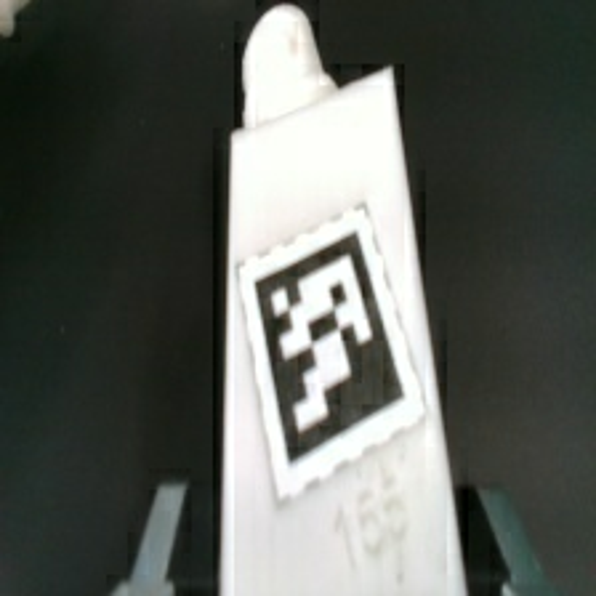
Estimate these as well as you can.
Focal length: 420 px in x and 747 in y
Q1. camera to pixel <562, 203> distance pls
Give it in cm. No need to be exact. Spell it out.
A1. Thirteen centimetres

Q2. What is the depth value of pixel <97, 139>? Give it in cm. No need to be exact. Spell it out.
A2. Twelve centimetres

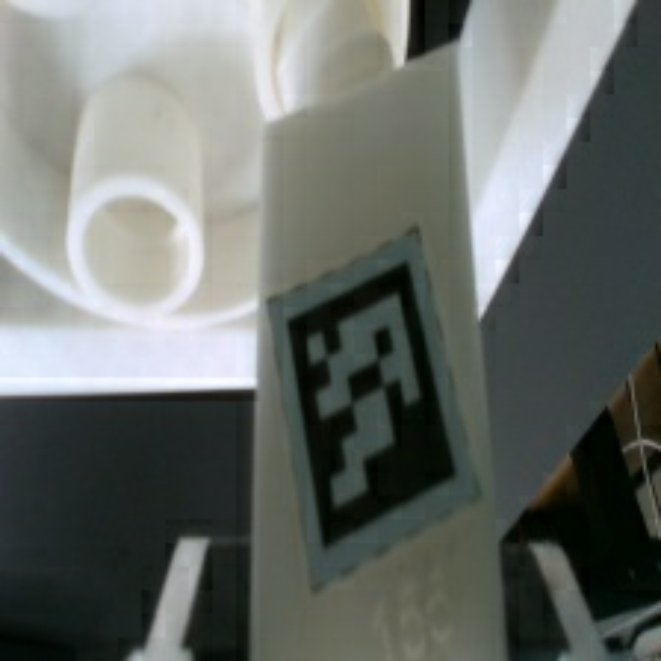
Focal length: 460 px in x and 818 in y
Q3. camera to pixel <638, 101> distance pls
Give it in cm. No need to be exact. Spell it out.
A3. Seventeen centimetres

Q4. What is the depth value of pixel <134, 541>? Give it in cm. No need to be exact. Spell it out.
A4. Twenty-eight centimetres

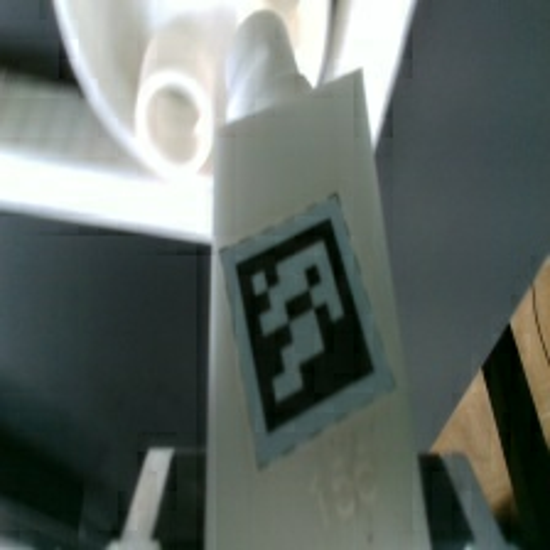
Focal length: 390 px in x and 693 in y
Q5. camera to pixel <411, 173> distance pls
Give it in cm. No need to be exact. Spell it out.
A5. Twenty-four centimetres

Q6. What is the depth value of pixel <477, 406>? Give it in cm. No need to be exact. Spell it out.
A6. Two hundred eleven centimetres

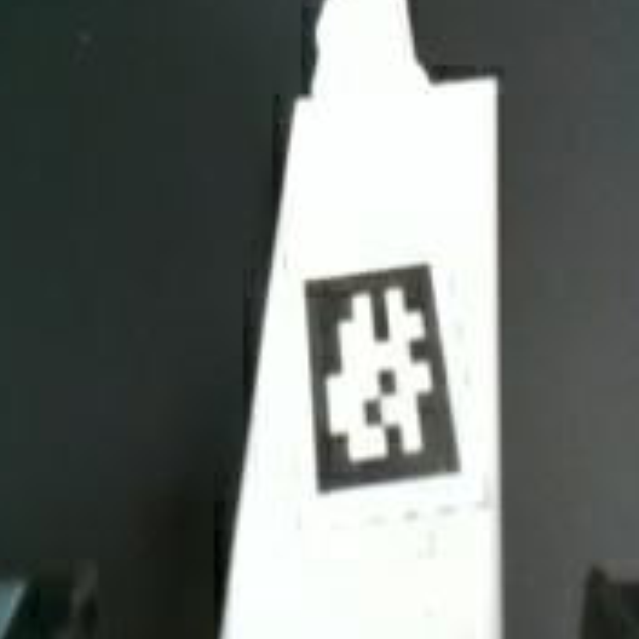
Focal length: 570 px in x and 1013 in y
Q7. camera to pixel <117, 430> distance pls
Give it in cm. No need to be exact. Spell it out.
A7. Twelve centimetres

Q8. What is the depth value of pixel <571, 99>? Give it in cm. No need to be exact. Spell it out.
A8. Fifteen centimetres

